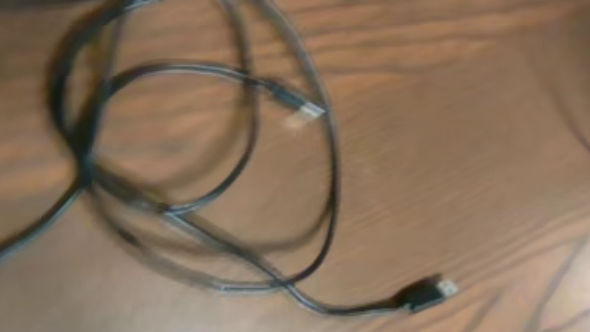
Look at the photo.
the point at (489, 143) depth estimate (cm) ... 40.6
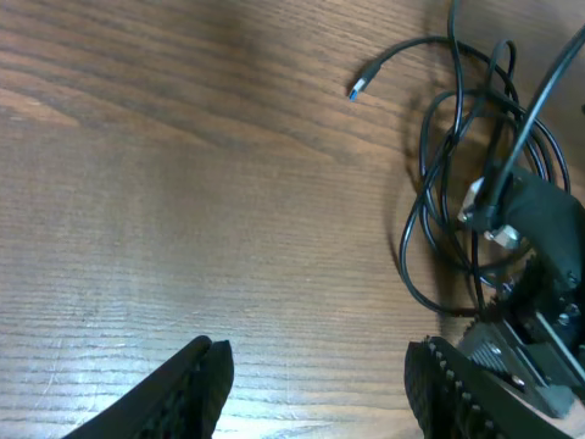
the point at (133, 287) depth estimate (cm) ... 24.4
